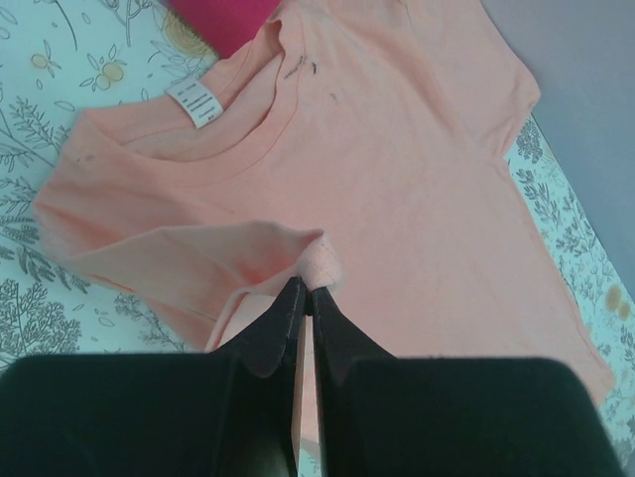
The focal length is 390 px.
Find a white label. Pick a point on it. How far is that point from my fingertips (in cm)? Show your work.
Where the fingertips would meet: pixel (306, 289), depth ≈ 14.9 cm
White label: pixel (196, 99), depth ≈ 28.6 cm
Ahead = object depth - fingertip depth = 28.6 - 14.9 = 13.7 cm
Right of the fingertips ≈ -8.2 cm
Down from the fingertips ≈ -12.3 cm
Straight-line distance = √(ahead² + right² + down²) = √(13.7² + (-8.2)² + (-12.3)²) = 20.2 cm
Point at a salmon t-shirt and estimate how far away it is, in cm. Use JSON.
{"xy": [349, 171], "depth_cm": 35.1}
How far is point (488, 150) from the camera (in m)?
0.422
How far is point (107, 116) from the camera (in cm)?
26.2
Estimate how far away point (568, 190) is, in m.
0.490
